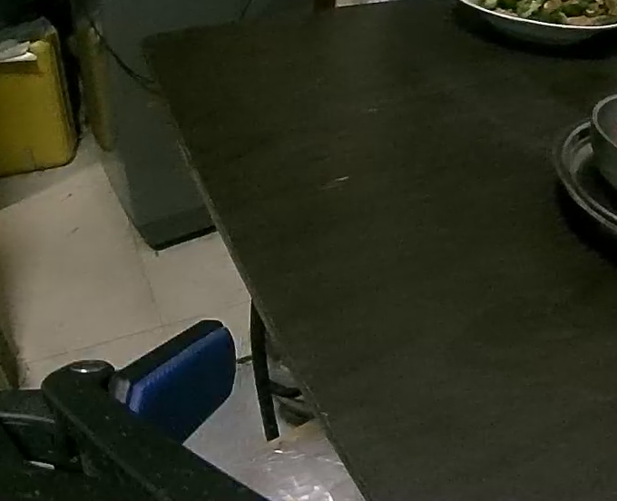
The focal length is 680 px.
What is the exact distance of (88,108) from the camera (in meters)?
1.745

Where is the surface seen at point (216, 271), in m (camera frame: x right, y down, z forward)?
(-0.208, 0.050, 1.524)

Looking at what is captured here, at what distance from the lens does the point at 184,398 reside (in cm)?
12.7

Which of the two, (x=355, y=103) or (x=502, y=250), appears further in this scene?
(x=355, y=103)

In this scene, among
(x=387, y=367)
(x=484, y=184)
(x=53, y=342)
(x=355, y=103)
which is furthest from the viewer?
(x=53, y=342)

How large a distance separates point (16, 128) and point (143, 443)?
6.046ft

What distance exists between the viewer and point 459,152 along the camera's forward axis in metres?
0.455

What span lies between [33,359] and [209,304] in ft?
1.324

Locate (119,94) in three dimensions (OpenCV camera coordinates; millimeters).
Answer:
(-396, -303, 1331)

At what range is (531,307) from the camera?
33.5 centimetres

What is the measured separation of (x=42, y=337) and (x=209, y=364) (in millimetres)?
1371

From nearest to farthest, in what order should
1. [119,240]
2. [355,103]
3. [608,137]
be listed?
[608,137] → [355,103] → [119,240]

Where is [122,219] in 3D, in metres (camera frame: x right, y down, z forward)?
(-0.473, -0.068, 1.678)

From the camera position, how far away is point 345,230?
0.391 m

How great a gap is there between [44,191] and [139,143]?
0.532m

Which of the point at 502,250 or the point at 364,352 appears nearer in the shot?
the point at 364,352

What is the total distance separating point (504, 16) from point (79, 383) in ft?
1.859

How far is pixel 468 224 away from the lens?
15.38 inches

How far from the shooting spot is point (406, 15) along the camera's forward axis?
671 millimetres

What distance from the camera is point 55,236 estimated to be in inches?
64.19

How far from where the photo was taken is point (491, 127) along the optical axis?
0.483 metres

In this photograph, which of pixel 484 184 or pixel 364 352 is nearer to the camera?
pixel 364 352

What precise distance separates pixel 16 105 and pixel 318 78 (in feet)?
4.594
